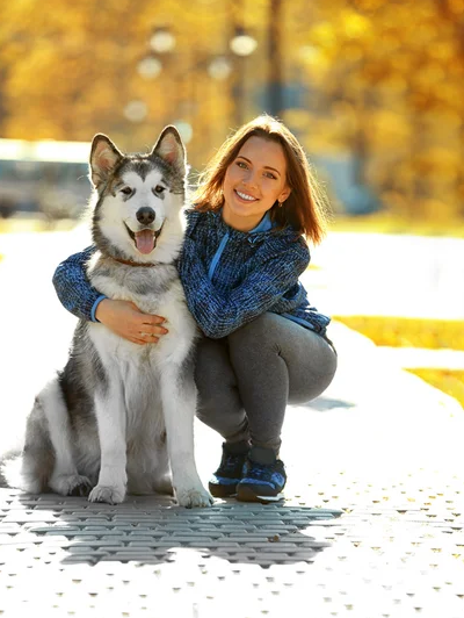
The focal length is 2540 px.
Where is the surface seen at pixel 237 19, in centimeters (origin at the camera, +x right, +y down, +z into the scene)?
(16, -880, 7730)

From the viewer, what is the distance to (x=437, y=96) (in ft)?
260

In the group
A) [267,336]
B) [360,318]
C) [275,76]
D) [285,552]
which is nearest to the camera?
[285,552]

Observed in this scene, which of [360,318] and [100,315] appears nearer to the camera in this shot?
[100,315]

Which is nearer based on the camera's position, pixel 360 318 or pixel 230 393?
pixel 230 393

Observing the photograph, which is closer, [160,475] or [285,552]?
[285,552]

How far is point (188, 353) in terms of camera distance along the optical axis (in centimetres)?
1072

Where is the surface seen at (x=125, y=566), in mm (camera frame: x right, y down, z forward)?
(-355, 861, 8517)

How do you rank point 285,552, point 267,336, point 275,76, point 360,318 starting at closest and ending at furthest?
point 285,552 < point 267,336 < point 360,318 < point 275,76

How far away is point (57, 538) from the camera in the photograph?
9.25 m

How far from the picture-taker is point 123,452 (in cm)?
1063

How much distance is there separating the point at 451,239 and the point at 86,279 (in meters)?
57.8

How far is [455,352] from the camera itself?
2239 centimetres

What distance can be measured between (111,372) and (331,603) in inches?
119

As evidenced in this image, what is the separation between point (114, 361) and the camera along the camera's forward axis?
1070 centimetres

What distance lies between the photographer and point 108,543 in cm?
910

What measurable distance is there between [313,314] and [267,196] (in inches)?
31.8

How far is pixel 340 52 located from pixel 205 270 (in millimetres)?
38533

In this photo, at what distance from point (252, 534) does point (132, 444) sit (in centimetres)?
158

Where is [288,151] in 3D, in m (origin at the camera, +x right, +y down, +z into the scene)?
(0.25, -0.70, 11.36)

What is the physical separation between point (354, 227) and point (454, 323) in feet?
176

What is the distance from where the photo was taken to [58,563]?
854 centimetres

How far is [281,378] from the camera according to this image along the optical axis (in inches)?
436
